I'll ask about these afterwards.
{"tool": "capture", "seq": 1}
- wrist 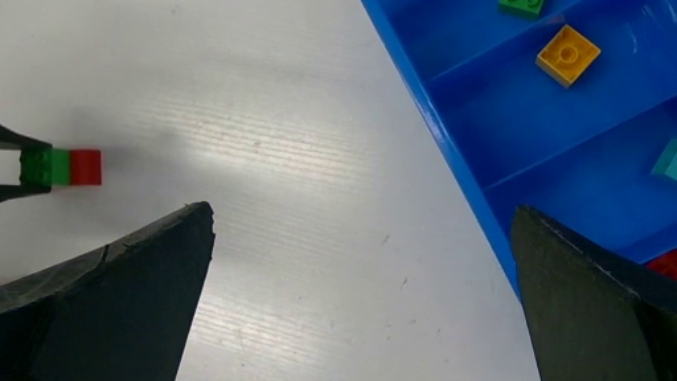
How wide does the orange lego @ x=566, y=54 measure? ~3.3 cm
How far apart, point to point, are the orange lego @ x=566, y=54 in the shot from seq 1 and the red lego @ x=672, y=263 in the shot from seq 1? ~16.2 cm
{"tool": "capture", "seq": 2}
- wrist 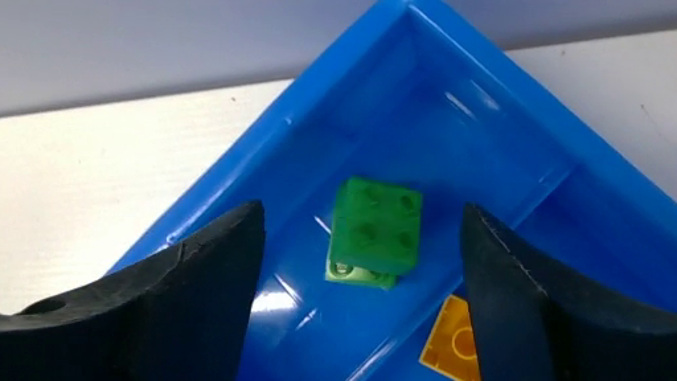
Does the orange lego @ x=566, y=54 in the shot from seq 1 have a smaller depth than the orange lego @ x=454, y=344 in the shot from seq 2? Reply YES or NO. NO
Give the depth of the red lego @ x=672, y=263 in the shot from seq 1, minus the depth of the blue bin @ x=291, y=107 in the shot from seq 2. 16.2 cm
